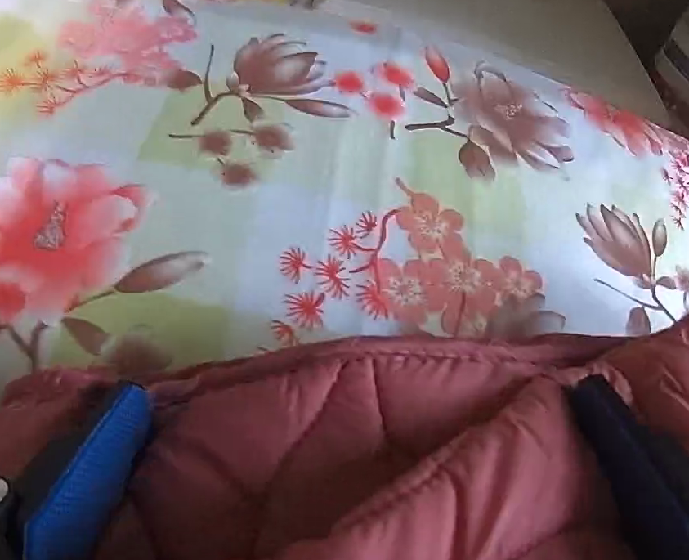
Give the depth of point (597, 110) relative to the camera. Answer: approx. 28.9 centimeters
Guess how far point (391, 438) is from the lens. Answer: approx. 10.8 centimeters
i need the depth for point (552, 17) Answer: approx. 68.8 centimeters
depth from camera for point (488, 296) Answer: approx. 19.8 centimeters
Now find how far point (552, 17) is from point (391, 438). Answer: approx. 81.1 centimeters
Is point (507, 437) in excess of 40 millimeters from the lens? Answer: yep
